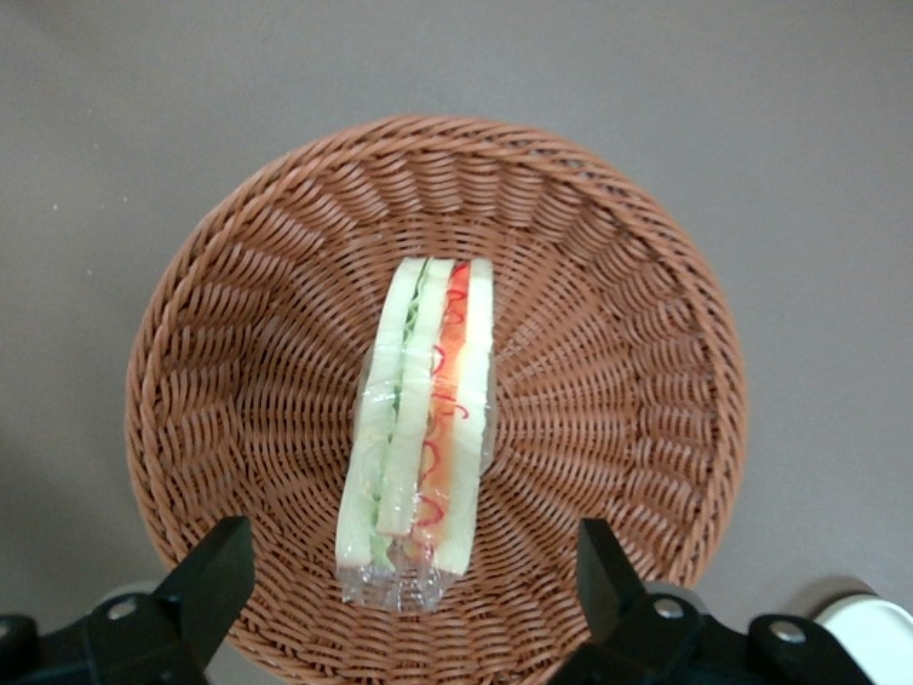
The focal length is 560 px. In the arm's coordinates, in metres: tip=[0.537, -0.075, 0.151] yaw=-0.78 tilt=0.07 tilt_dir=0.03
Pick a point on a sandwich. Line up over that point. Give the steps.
Sandwich: pixel (424, 414)
Where the gripper would land: (421, 486)
Offset right in the picture: about 0.002 m
Offset up in the picture: about 0.020 m
Picture right, in the arm's axes = (cos(yaw), sin(yaw)) = (cos(-0.78), sin(-0.78)) = (0.711, -0.703)
Picture up, in the arm's axes = (-sin(yaw), cos(yaw)) = (0.703, 0.711)
Move = offset right * picture right + offset up * picture up = 0.002 * (0.711, -0.703) + 0.020 * (0.703, 0.711) = (0.015, 0.013) m
New position = tip + move = (0.537, -0.075) + (0.015, 0.013) = (0.552, -0.062) m
Length of the move = sqrt(0.015^2 + 0.013^2) = 0.01985 m
Lined up to begin with (within 0.02 m)? 0.01985 < 0.02, so yes
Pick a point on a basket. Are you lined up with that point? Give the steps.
Basket: pixel (614, 286)
Where the gripper would land: (421, 486)
Offset right in the picture: about 0.100 m
Offset up in the picture: about 0.069 m
Picture right, in the arm's axes = (cos(yaw), sin(yaw)) = (cos(-0.78), sin(-0.78)) = (0.711, -0.703)
Picture up, in the arm's axes = (-sin(yaw), cos(yaw)) = (0.703, 0.711)
Move = offset right * picture right + offset up * picture up = 0.100 * (0.711, -0.703) + 0.069 * (0.703, 0.711) = (0.120, -0.021) m
New position = tip + move = (0.537, -0.075) + (0.120, -0.021) = (0.657, -0.096) m
Length of the move = sqrt(0.120^2 + (-0.021)^2) = 0.122 m
Lined up (within 0.02 m)? 0.122 >= 0.02, so no
